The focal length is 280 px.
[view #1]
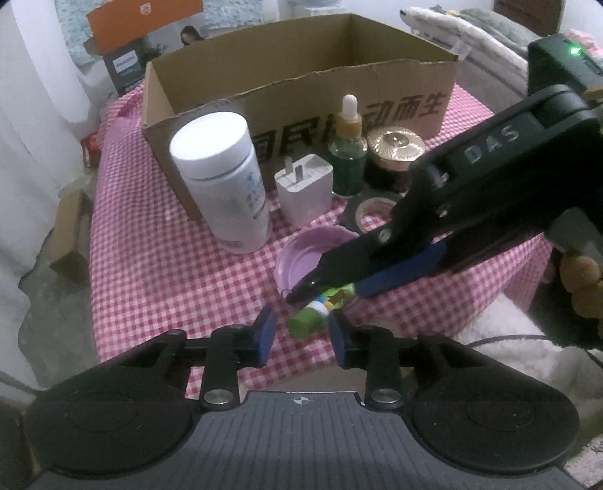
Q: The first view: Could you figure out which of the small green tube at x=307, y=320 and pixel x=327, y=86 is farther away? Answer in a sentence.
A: Looking at the small green tube at x=307, y=320 and pixel x=327, y=86, the one further back is pixel x=327, y=86.
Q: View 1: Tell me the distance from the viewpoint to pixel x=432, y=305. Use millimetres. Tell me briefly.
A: In camera coordinates, pixel x=432, y=305 has a depth of 196 millimeters.
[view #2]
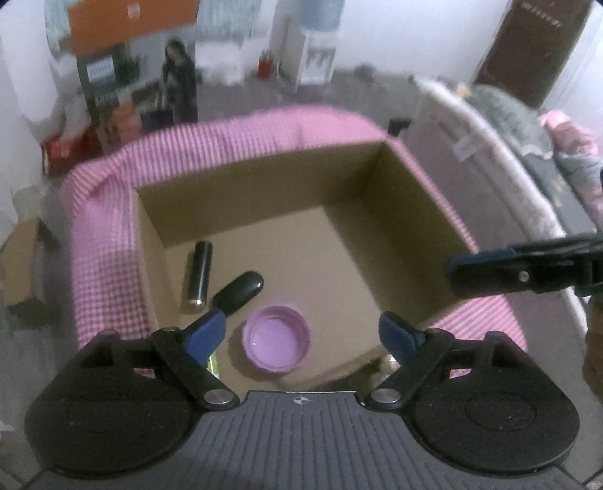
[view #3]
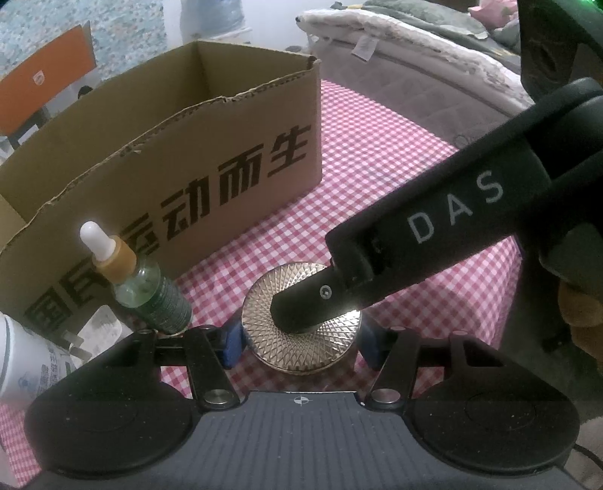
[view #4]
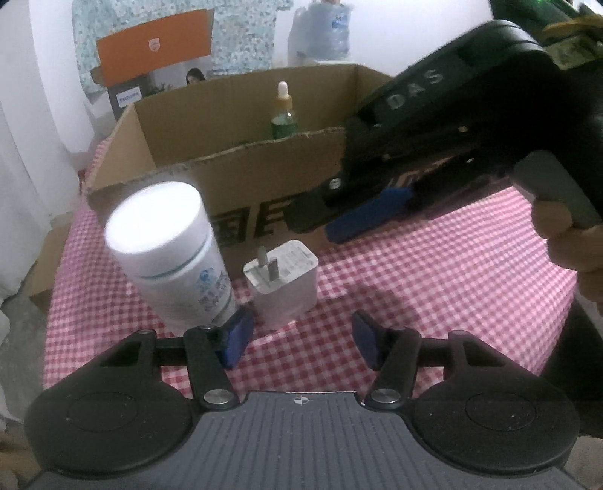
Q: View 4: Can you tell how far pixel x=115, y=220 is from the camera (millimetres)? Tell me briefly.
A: From the lens, pixel x=115, y=220 is about 115 millimeters away.
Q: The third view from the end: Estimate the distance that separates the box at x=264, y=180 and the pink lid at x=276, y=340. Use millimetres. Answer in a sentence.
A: The straight-line distance between the box at x=264, y=180 and the pink lid at x=276, y=340 is 179 millimeters.
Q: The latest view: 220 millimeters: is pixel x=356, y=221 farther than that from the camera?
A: nope
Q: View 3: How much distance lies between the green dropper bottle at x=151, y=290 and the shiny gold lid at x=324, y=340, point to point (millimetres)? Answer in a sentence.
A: The distance separating the green dropper bottle at x=151, y=290 and the shiny gold lid at x=324, y=340 is roughly 91 millimeters.
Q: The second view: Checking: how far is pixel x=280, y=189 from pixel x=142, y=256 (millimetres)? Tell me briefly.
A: As the crow flies, pixel x=280, y=189 to pixel x=142, y=256 is 190 millimeters.
